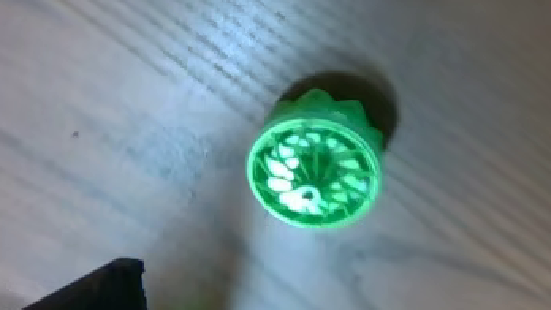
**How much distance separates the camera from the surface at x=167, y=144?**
23 cm

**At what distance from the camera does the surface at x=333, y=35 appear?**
19 cm

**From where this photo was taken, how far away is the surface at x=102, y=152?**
24 cm

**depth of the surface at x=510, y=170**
20 cm

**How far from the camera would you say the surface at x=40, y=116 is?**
24 cm

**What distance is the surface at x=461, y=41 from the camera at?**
18 cm

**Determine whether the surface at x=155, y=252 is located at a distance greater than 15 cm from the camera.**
yes

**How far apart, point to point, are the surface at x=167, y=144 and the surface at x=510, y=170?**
15 cm

